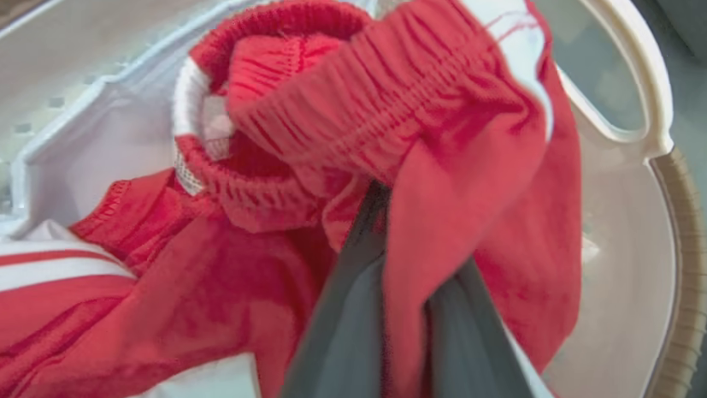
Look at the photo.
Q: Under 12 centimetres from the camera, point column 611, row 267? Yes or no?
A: no
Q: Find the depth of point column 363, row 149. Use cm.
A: 8.7
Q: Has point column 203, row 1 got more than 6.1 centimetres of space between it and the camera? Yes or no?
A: yes
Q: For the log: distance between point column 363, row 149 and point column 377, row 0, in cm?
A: 12.0
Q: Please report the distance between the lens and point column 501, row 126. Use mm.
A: 78
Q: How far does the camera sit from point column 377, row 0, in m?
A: 0.178
